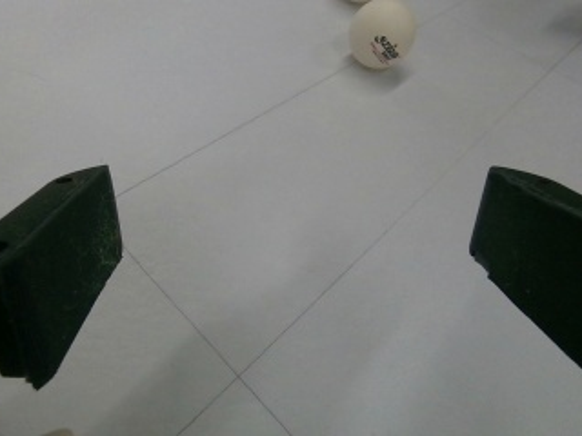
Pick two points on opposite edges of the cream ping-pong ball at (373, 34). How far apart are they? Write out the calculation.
Real size: about 3.8 cm
Opposite edges: (350, 34), (415, 34)
Apparent size = 415 - 350 = 65 px
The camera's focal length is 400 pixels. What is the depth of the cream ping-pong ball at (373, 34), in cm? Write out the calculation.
Depth = focal length * real size / apparent size = 400 * 3.8 / 65 = 23.4 cm
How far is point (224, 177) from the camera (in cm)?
18.5
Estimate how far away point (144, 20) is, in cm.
25.7
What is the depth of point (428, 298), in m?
0.160
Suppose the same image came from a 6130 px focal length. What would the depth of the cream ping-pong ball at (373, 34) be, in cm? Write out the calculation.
Depth = focal length * real size / apparent size = 6130 * 3.8 / 65 = 358.4 cm
